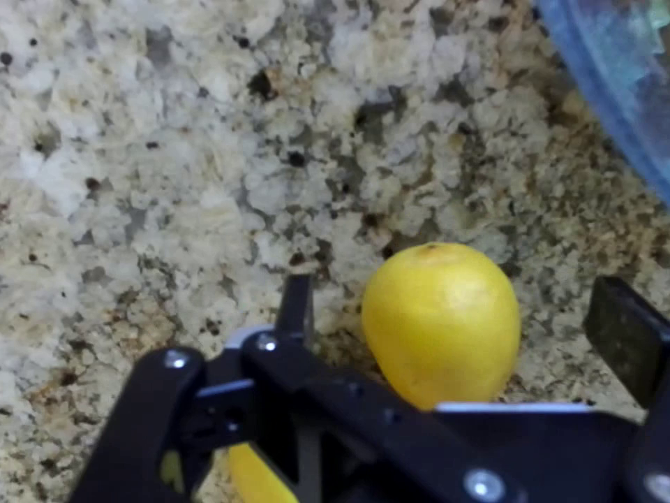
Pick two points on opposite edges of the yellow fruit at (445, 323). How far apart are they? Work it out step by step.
Physical span ≈ 5.2 cm
Edges: (366, 336), (517, 313)
Span in pixels = √((517 - 366)² + (336 - 313)²) = 153 px
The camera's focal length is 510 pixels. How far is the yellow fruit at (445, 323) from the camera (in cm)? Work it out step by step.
Depth = focal length · physical span / span in pixels = 510 · 5.2 / 153 = 17.3 cm
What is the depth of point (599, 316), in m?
0.15
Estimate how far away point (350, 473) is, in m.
0.09
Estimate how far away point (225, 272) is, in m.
0.20
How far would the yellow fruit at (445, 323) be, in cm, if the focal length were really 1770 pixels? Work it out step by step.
Depth = focal length · physical span / span in pixels = 1770 · 5.2 / 153 = 60.2 cm
